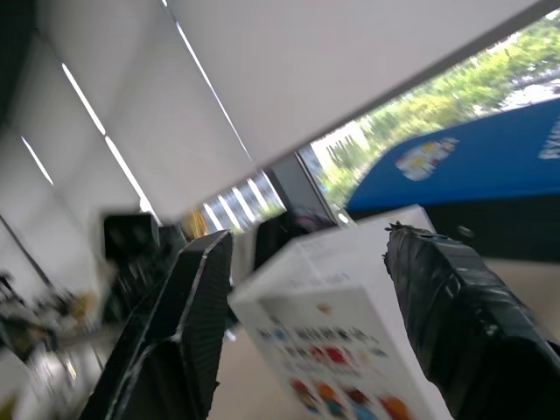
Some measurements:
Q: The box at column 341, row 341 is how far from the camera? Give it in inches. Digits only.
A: 10
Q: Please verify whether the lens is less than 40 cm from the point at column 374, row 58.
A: no
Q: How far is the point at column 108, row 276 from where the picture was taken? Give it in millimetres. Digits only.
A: 243
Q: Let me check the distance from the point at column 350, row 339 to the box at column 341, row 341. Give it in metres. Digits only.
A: 0.01
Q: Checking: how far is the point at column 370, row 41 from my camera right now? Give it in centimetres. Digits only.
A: 84
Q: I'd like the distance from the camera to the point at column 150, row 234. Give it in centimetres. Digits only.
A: 27
